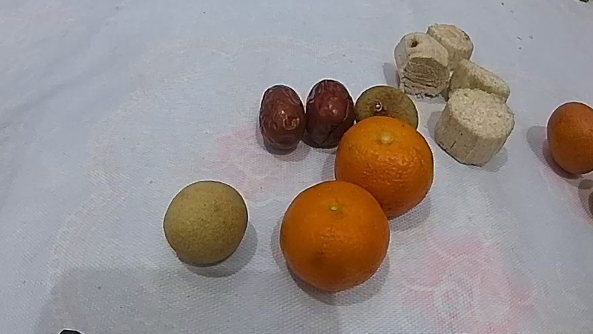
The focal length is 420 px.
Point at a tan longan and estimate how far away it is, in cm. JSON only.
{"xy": [206, 224], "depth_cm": 11.5}
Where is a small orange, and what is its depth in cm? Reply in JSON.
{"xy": [577, 138], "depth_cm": 13.8}
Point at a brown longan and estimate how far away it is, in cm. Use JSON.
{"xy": [386, 106], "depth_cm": 14.5}
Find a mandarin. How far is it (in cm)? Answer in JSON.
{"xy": [334, 236], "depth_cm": 10.8}
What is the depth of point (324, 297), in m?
0.12
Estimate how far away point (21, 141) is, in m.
0.16
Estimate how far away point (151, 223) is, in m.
0.14
